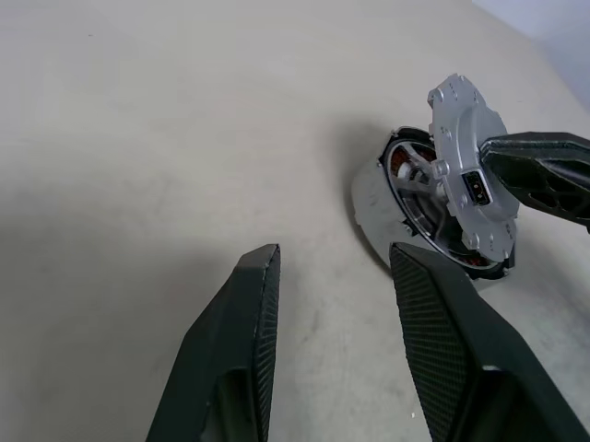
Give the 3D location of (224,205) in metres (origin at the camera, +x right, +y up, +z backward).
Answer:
(-0.030, 0.007, -0.152)

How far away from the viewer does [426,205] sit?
17.0 cm

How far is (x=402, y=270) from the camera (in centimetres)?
9.7

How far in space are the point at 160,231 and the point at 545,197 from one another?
15.8 cm

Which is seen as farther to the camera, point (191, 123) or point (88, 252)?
point (191, 123)

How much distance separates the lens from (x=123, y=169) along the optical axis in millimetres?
136

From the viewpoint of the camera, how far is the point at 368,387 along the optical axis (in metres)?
0.14

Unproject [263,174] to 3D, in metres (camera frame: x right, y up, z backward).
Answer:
(-0.015, 0.023, -0.171)

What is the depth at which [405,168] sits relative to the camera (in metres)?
0.18

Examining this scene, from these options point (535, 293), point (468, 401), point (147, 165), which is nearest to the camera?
point (468, 401)

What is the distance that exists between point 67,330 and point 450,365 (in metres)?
0.10

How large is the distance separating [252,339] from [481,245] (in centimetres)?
13.1

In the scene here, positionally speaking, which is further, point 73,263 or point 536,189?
point 536,189

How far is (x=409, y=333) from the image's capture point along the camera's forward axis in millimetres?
88

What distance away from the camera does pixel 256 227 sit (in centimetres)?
15.5

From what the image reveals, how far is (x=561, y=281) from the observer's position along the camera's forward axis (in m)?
0.26

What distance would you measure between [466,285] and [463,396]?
0.02 m

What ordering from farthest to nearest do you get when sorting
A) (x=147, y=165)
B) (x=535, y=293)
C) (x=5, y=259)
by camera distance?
(x=535, y=293) → (x=147, y=165) → (x=5, y=259)

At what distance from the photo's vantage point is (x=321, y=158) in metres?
0.20

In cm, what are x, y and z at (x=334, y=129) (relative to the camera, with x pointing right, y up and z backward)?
(2.4, 5.7, -21.9)

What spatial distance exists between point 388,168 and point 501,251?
6.6cm

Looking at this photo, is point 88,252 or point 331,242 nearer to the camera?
point 88,252

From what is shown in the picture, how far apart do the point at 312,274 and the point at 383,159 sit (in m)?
0.07
